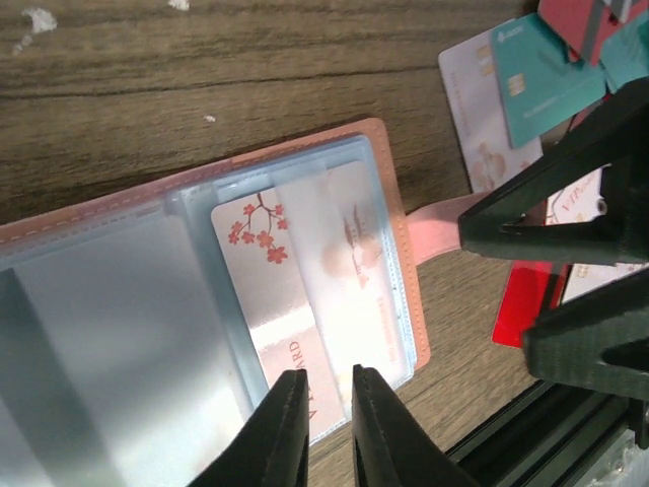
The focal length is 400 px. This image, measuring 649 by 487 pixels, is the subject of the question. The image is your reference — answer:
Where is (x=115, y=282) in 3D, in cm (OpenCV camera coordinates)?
(-5.1, 0.9, 9.5)

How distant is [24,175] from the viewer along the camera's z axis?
3.67 inches

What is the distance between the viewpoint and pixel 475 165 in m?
0.175

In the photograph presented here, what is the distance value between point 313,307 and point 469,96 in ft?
0.366

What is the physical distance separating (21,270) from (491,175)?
17.5cm

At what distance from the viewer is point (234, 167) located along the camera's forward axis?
4.53 inches

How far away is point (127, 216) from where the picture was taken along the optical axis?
95 mm

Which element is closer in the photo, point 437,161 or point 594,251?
point 594,251

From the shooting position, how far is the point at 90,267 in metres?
0.092

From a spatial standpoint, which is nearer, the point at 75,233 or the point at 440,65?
the point at 75,233

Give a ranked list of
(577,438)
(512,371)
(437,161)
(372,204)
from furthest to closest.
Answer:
1. (577,438)
2. (512,371)
3. (437,161)
4. (372,204)

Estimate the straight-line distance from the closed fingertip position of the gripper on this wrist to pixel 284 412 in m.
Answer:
0.028

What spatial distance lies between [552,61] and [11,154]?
22.0 cm

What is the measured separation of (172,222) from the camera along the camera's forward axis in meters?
0.101

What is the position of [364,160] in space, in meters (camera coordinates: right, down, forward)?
(0.012, -0.029, 0.134)

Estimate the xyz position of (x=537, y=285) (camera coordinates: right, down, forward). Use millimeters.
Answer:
(115, 21, 217)

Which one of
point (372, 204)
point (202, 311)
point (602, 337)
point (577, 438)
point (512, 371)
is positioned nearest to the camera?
point (602, 337)

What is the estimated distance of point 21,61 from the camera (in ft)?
0.296

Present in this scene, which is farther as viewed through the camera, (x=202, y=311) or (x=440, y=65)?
(x=440, y=65)

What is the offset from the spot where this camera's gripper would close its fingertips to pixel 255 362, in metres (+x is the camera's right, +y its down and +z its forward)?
(-0.023, 0.000, 0.025)

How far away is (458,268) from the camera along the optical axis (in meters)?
0.181

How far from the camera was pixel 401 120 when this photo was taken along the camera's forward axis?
151 millimetres

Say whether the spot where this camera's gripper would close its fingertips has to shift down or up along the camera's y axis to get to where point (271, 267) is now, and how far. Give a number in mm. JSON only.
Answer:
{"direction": "up", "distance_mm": 29}

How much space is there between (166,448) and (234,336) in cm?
3.5

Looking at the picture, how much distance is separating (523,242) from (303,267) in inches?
3.14

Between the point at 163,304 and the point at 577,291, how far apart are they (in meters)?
0.237

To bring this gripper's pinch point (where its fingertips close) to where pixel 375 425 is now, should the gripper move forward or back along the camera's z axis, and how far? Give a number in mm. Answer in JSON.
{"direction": "back", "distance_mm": 31}
